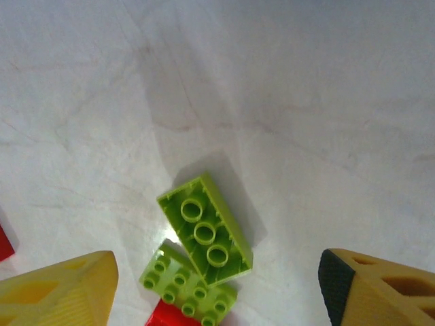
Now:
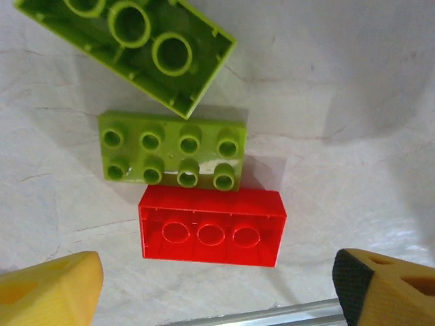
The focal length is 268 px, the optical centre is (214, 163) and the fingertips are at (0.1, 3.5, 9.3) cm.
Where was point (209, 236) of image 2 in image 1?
out of view
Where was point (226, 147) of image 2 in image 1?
[219, 306]
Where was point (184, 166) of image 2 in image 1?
[190, 301]
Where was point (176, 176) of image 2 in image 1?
[182, 303]
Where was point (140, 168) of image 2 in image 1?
[163, 287]
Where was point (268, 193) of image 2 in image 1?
out of view
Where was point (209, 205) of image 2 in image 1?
out of view
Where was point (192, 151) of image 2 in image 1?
[199, 298]
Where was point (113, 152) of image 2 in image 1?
[154, 271]
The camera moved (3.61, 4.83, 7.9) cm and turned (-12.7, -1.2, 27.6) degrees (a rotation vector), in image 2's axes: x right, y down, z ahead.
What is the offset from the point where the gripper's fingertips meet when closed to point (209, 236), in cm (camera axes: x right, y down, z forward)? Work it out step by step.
In image 1: out of view, so can't triangulate
Depth ≈ 12.5 cm
Right of the camera = (x − centre x) × depth / focal length = (209 − 214) × 12.5 / 268 = -0.2 cm
Down from the camera = (y − centre y) × depth / focal length = (236 − 163) × 12.5 / 268 = 3.4 cm
From the fingertips = (right, down, depth) − fingertips = (-0.2, 3.4, 12.5) − (0.1, 3.5, 9.3) = (-0.3, -0.1, 3.2) cm
Is that point where the fingertips would close? no
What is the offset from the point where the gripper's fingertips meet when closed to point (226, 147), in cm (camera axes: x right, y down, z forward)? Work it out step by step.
In image 1: (219, 306)
Lens distortion: small
Without the rotation = (219, 306) rotated by (12.7, 1.2, -27.6) degrees = (271, 221)
Shift in y = 221 − 147 = 74 px
Pixels from centre = 221 − 163 = 58 px
Depth = (focal length × move down − pixels from centre × move ahead) / shift = (268 × 4.83 − 58 × 7.9) / 74 = (1294.44 − 458.2) / 74 = 836.24 / 74 = 11.3 cm
Right of the camera = (x − centre x) × depth / focal length = (226 − 214) × 11.3 / 268 = 0.5 cm
Down from the camera = (y − centre y) × depth / focal length = (147 − 163) × 11.3 / 268 = -0.7 cm
From the fingertips = (right, down, depth) − fingertips = (0.5, -0.7, 11.3) − (0.1, 3.5, 9.3) = (0.4, -4.2, 2.0) cm
Is that point where the fingertips would close? no
